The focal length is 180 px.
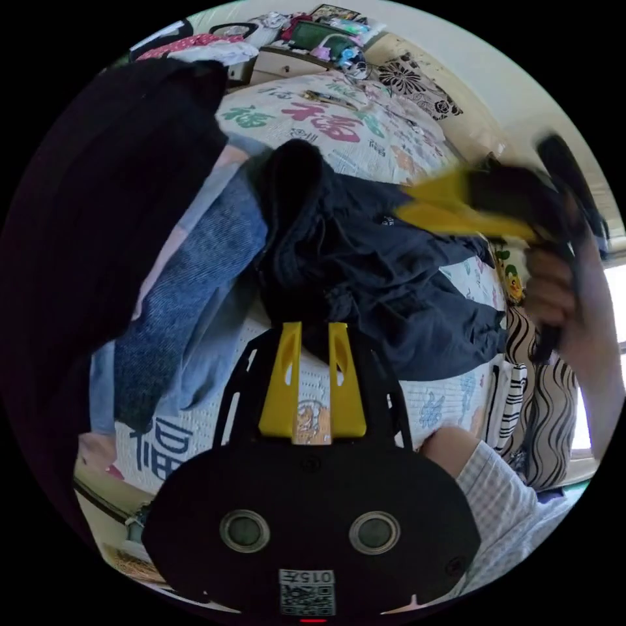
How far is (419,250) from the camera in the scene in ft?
1.082

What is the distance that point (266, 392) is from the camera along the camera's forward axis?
7.4 cm

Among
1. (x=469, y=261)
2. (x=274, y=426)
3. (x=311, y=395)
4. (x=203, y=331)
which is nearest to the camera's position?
(x=274, y=426)

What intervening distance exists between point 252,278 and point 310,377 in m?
0.146

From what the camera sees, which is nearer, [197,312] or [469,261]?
[197,312]

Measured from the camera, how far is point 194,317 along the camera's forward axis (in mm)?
105

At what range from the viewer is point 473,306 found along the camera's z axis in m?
0.433

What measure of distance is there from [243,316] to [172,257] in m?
0.119

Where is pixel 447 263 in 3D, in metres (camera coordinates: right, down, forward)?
(0.335, -0.143, 0.380)

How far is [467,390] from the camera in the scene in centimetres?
41.8

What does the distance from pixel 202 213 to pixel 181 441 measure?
241 mm

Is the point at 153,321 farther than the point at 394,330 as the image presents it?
No

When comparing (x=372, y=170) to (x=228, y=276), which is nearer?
(x=228, y=276)

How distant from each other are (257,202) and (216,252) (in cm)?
5.4

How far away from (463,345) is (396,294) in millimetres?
274

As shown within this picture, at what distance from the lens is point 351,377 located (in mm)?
82

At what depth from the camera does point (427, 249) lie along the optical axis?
0.340 meters

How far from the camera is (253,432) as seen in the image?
0.059 metres

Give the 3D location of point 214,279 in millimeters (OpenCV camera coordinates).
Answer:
(-65, -26, 107)

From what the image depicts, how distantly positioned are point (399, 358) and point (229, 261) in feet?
0.940

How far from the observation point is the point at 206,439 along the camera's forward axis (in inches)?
6.71

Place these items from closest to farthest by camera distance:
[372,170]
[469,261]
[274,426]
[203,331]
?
[274,426], [203,331], [372,170], [469,261]

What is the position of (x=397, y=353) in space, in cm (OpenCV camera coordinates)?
(13.7, 5.7, 28.2)
